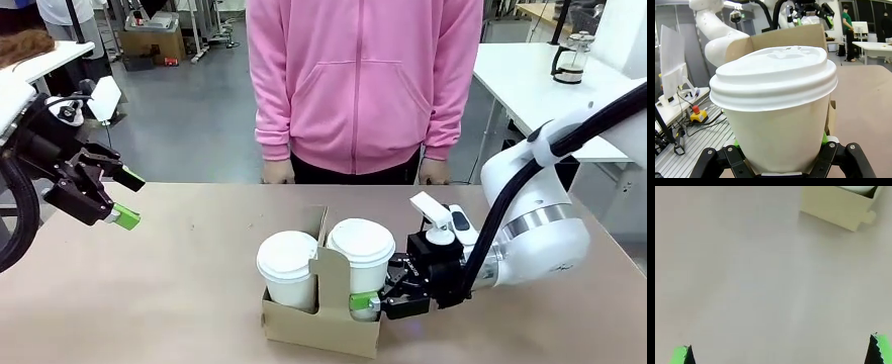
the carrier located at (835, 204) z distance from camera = 34 centimeters.
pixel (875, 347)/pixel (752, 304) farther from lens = Pixel (752, 304).
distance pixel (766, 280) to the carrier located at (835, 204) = 13 centimeters.
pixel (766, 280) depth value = 38 centimeters.
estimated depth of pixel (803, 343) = 36 centimeters.
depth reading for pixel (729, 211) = 40 centimeters.
